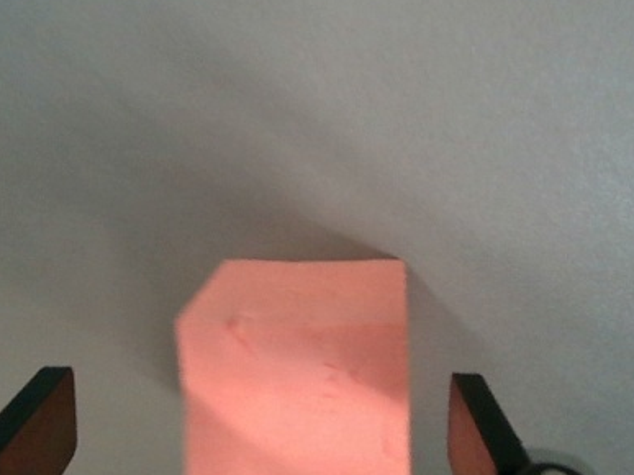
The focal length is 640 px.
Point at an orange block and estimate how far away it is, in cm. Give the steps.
Pixel: (292, 349)
Edges: (186, 400), (409, 394)
Size in the image = √((409 − 186)² + (400 − 394)²) = 223 px
Real size ≈ 6.0 cm
Distance = focal length × real size / size in the image = 640 × 6.0 / 223 = 17.2 cm
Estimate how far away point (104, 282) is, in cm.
23.0
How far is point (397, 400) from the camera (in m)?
0.16
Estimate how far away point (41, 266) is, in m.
0.23
